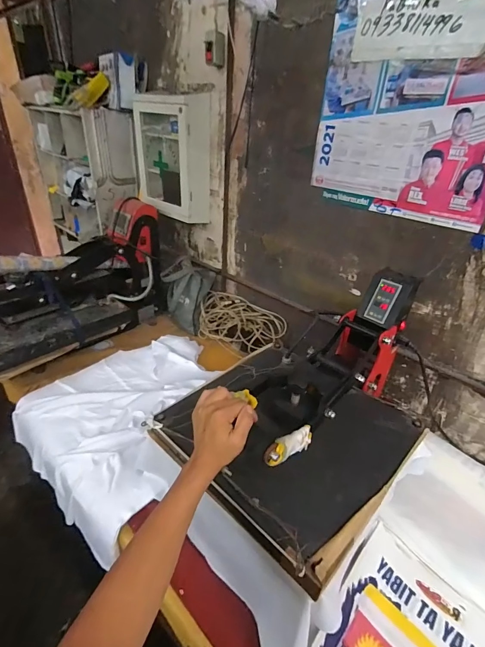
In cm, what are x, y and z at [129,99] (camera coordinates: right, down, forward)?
(-43.9, -87.4, 129.9)

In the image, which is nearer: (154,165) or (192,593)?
(192,593)

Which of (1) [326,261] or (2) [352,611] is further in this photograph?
(1) [326,261]

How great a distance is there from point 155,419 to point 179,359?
21.99 inches

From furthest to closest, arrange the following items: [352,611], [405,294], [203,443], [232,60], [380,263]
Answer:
1. [232,60]
2. [380,263]
3. [405,294]
4. [352,611]
5. [203,443]

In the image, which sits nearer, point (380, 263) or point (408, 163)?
point (408, 163)

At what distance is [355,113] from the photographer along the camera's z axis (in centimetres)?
85.7

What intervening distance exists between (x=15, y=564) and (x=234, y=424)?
2019 millimetres

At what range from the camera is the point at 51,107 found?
4.600 ft

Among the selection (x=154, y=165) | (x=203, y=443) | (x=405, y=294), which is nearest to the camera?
(x=203, y=443)

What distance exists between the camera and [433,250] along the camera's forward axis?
0.843 metres

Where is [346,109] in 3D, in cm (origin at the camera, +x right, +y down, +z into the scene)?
(27.0, -55.7, 86.6)

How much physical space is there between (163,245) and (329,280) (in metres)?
0.968

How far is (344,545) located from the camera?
465mm

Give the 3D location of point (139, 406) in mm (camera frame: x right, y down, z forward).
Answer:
(-302, 244, 980)

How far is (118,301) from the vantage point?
1248 mm

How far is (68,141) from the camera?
4.677ft

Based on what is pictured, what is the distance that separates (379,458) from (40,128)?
1846 millimetres

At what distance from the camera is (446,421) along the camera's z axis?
0.963 meters

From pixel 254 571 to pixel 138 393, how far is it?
61.6 centimetres

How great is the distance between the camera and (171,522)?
16.40 inches

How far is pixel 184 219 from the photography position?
1.300 metres

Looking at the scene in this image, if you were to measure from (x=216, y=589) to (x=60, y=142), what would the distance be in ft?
5.645
